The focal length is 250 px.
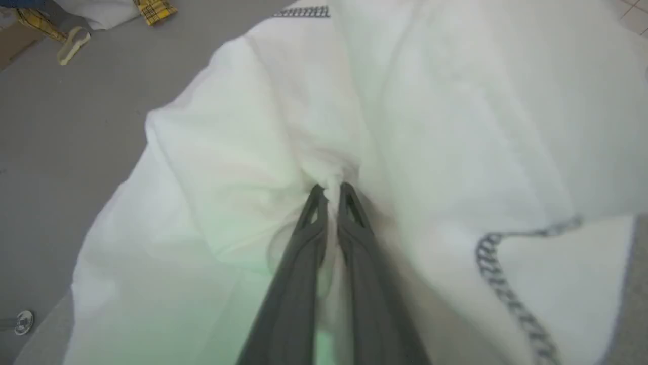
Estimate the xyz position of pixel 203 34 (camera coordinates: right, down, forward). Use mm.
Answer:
(-372, -436, 769)

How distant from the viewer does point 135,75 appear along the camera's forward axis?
73.3cm

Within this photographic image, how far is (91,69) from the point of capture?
0.767m

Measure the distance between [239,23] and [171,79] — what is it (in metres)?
0.272

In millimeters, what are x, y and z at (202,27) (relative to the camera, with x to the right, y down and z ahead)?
(-381, -464, 780)

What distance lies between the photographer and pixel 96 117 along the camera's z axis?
688 mm

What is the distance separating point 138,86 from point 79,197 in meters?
0.343

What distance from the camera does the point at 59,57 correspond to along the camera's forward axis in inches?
31.44

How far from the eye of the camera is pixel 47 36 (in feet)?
2.776

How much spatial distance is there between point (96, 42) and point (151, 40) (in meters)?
0.222

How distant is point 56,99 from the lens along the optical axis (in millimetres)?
737

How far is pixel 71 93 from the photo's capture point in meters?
0.737

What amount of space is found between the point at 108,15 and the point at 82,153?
0.486m

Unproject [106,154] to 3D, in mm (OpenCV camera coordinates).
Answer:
(-567, -48, 638)

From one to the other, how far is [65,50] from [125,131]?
0.481 metres

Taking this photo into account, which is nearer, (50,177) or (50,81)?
(50,177)

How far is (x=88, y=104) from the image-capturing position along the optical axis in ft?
2.330

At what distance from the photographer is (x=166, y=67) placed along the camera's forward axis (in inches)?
28.77

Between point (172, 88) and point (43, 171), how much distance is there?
0.419 m
